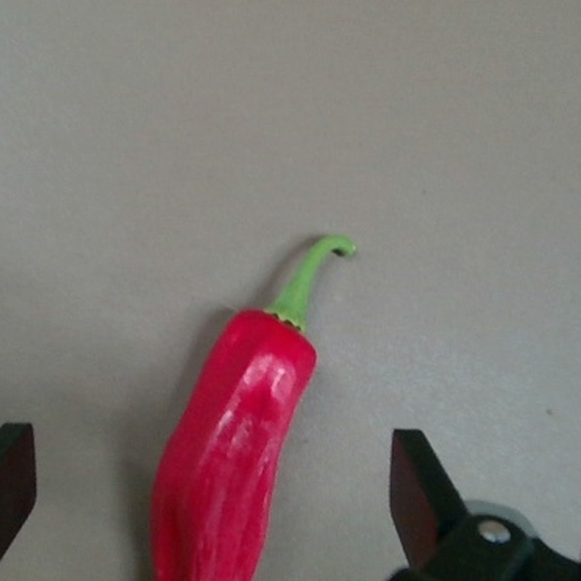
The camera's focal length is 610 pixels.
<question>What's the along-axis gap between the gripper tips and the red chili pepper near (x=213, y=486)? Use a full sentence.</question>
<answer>In the pointing direction, the distance still to close between the jaws and the red chili pepper near (x=213, y=486) is 0.025 m.</answer>
